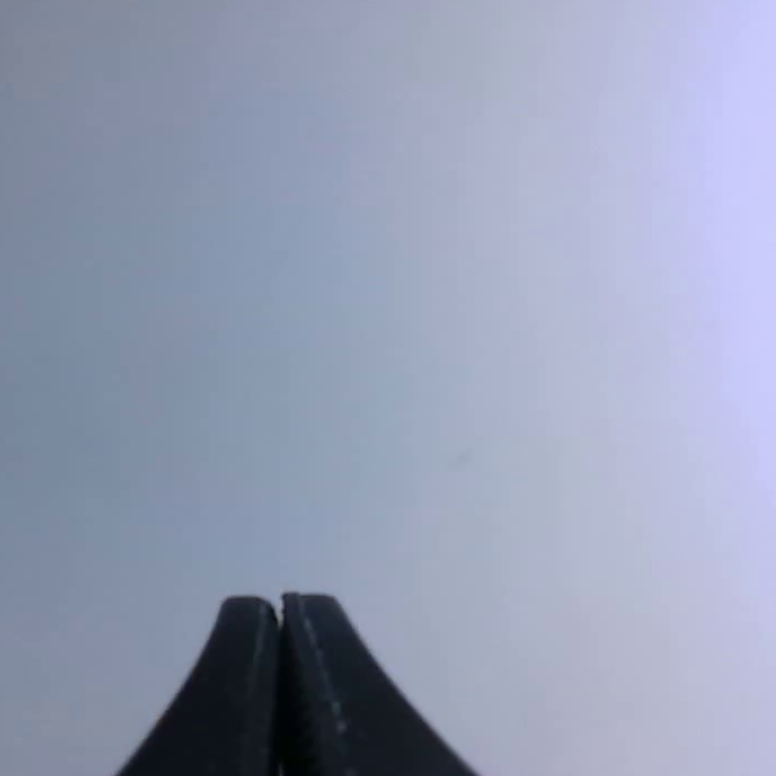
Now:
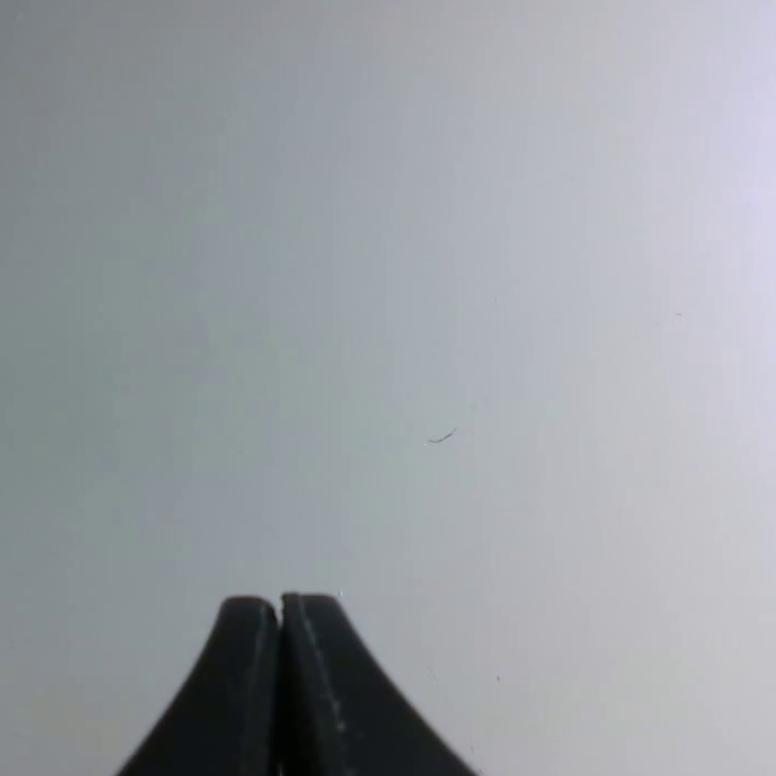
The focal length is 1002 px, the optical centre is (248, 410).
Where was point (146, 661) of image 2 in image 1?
[164, 688]
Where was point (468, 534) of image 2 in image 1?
[500, 550]
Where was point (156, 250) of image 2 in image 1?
[154, 256]
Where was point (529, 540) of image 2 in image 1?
[565, 555]
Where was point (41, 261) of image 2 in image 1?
[29, 273]
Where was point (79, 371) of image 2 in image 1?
[77, 390]
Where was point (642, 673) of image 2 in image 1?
[684, 689]
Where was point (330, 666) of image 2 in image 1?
on the gripper
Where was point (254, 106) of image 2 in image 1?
[254, 90]
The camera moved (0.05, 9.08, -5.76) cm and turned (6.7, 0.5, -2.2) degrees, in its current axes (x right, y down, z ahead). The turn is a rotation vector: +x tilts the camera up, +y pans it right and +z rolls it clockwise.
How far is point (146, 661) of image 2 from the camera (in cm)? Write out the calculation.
Match in image 1: (164, 688)
Lens distortion: small
Without the rotation = (164, 688) rotated by (-6.7, -0.5, 2.2) degrees = (138, 815)
Disparity in y = 815 - 661 = 154 px
Pixels from centre = 815 - 410 = 405 px
Depth = (focal length · move down - pixels from centre · move ahead) / disparity = (1002 · 9.08 - 405 · (-5.76)) / 154 = (9098.16 - (-2332.8)) / 154 = 11430.96 / 154 = 74.2 cm
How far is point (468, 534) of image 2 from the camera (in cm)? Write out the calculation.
Match in image 1: (500, 550)
Lens distortion: small
Without the rotation = (500, 550) rotated by (-6.7, -0.5, 2.2) degrees = (489, 681)
Disparity in y = 681 - 534 = 147 px
Pixels from centre = 681 - 410 = 271 px
Depth = (focal length · move down - pixels from centre · move ahead) / disparity = (1002 · 9.08 - 271 · (-5.76)) / 147 = (9098.16 - (-1560.96)) / 147 = 10659.12 / 147 = 72.5 cm
